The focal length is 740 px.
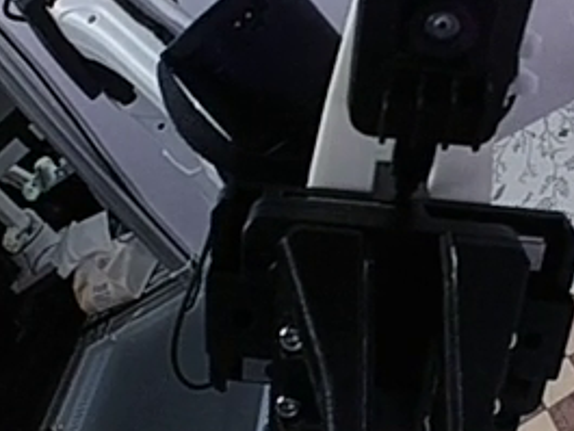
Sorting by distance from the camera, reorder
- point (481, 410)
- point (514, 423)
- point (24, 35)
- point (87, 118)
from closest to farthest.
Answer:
1. point (481, 410)
2. point (514, 423)
3. point (24, 35)
4. point (87, 118)

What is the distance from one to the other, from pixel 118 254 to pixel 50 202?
42.4 cm

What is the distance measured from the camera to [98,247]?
118.3 cm

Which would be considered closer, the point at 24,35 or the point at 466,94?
the point at 466,94

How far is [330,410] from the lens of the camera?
149 mm

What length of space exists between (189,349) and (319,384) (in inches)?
29.96

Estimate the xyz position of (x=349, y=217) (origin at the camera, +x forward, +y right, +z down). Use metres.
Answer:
(0.185, 0.016, 0.001)

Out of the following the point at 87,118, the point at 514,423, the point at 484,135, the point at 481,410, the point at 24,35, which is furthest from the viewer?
the point at 87,118

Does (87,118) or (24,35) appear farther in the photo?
(87,118)

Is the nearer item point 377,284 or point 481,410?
point 481,410

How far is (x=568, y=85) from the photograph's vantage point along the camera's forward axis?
2.666ft

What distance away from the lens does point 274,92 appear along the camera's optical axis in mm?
250

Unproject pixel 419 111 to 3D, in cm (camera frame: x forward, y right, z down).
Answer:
(16.7, 3.0, -2.4)

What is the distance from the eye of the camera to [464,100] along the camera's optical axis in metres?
0.164

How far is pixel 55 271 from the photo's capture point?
4.214ft

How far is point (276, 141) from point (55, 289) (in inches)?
42.80

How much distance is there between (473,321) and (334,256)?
0.117 feet

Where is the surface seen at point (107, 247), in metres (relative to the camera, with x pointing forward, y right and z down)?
(1.169, -0.290, 0.052)

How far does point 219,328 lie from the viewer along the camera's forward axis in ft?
0.676

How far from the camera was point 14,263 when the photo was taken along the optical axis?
150.0 cm

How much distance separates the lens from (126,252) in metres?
1.137
